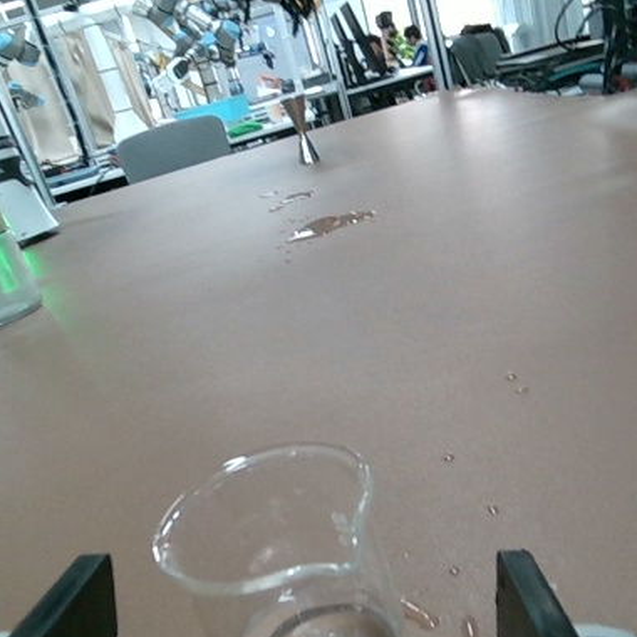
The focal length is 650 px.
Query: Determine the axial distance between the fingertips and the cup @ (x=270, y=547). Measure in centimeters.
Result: Roughly 5.6 cm
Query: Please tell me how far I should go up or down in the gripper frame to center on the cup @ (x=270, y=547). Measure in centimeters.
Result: Down: 2.4 cm
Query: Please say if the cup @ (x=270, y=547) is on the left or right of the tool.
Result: Left
